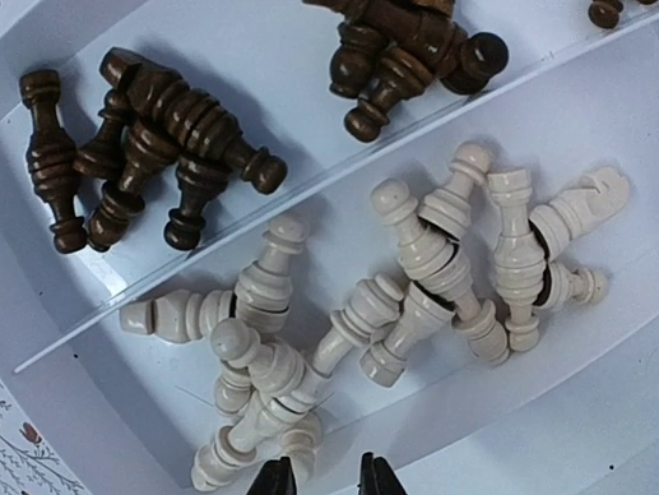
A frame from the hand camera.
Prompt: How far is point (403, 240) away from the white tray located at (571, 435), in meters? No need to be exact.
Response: Straight line: 0.12m.

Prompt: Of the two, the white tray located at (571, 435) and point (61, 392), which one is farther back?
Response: The white tray located at (571, 435) is deeper.

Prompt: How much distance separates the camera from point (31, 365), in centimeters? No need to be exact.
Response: Estimated at 11cm.

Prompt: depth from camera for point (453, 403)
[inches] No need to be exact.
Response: Approximately 5in.

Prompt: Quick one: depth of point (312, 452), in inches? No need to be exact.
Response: Somewhere near 5in.

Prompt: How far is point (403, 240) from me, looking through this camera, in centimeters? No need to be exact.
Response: Approximately 12cm.

